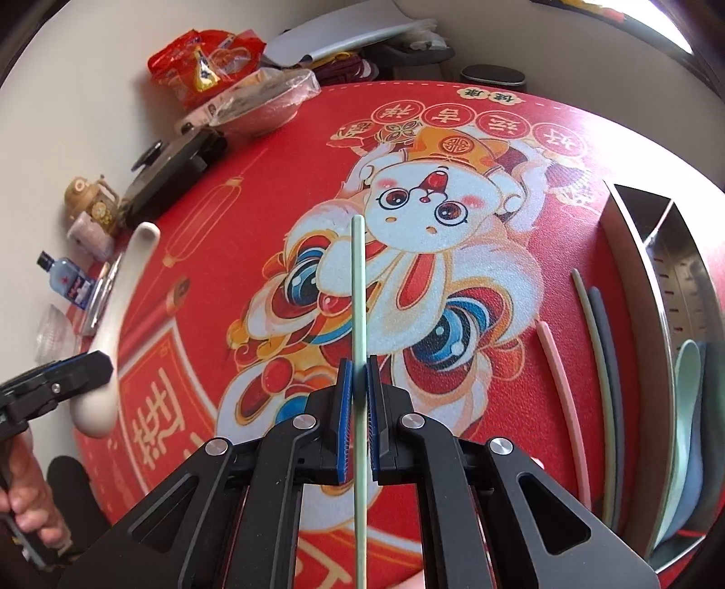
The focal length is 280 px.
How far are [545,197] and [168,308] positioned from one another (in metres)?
0.388

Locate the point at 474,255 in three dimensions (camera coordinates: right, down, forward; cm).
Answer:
(8.3, -3.2, 18.5)

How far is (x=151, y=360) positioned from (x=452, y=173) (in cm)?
35.2

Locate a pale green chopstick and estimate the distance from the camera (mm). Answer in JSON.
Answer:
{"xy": [357, 290], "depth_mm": 146}

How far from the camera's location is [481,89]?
312 millimetres

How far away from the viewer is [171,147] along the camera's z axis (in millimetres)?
383

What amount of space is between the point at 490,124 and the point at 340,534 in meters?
0.409

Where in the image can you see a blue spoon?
(698, 458)

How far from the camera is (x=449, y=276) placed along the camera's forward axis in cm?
18.3

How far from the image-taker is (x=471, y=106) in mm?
287

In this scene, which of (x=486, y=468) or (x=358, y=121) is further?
(x=358, y=121)

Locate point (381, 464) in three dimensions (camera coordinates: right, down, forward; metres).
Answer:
(0.006, 0.043, 0.066)

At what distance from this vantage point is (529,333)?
0.486 feet

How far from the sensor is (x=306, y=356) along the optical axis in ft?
0.605

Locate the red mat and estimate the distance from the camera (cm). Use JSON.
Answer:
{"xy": [281, 150], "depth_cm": 34.7}

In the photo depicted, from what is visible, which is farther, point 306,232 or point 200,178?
point 200,178

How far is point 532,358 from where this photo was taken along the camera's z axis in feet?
0.462

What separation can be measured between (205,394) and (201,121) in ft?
2.017

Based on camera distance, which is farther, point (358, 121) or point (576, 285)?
point (358, 121)

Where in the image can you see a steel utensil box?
(635, 253)

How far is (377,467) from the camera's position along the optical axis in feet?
0.211

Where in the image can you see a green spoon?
(686,385)
